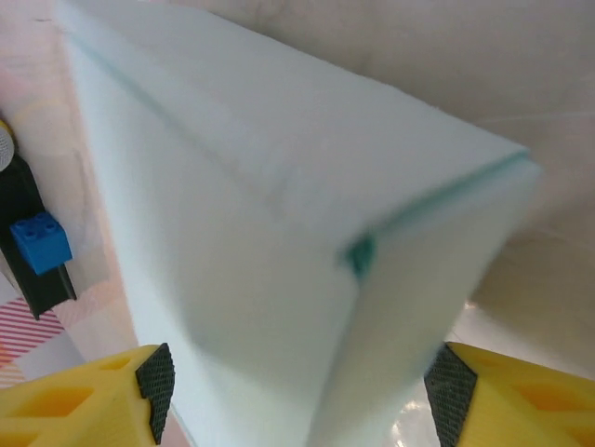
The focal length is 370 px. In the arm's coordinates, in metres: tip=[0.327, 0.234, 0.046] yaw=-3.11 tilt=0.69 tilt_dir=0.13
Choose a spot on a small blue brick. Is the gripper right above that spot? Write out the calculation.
Small blue brick: at (40, 237)
Where the gripper would land: (372, 288)
Gap right in the picture ~ -0.303 m
Gap up in the picture ~ -0.086 m (measured parallel to the ground, though from here the point appears above the landing spot)
Picture right, in the arm's axes = (cos(yaw), sin(yaw)) = (cos(-3.11), sin(-3.11)) = (-1.000, -0.032)
Picture up, in the arm's axes = (-sin(yaw), cos(yaw)) = (0.032, -1.000)
Move = gap right * picture right + gap up * picture up = -0.303 * (-1.000, -0.032) + (-0.086) * (0.032, -1.000) = (0.300, 0.096) m
New position = tip + move = (0.327, 0.234) + (0.300, 0.096) = (0.627, 0.330) m
Distance to move = sqrt(0.300**2 + 0.096**2) = 0.315 m
Lined up (within 0.02 m)? 0.315 >= 0.02, so no
